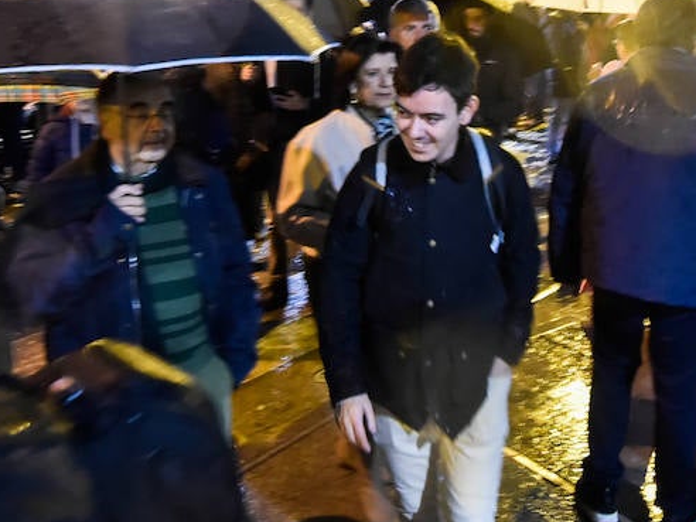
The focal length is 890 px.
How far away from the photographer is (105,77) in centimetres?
312

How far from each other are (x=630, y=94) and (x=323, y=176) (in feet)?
5.08

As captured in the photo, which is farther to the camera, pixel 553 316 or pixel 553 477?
pixel 553 316

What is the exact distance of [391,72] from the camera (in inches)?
166

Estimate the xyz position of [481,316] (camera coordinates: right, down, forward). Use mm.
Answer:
(426, 164, 2787)

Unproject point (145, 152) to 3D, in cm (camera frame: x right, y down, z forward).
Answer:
(-63, -37, 305)

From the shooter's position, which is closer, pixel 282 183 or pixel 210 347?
pixel 210 347

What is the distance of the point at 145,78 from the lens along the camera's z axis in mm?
2993

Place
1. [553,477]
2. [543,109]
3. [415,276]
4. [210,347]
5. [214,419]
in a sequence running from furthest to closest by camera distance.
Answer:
[543,109]
[553,477]
[210,347]
[415,276]
[214,419]

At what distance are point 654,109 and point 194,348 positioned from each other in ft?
6.07

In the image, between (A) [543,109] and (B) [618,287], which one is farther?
(A) [543,109]

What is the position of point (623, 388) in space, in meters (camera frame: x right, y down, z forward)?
(1.12, 0.51, 3.58)

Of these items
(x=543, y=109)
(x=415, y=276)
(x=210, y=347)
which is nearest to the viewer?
(x=415, y=276)

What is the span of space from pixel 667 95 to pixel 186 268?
1.82 m

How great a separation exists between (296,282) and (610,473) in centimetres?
360

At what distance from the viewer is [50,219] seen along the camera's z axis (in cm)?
301

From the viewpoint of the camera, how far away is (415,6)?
5.43 m

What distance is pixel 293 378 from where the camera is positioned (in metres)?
5.38

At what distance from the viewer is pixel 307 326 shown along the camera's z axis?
20.1 feet

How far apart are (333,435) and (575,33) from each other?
1021cm

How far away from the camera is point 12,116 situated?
8.93 m

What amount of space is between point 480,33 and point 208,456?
7666mm

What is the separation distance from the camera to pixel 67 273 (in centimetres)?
301
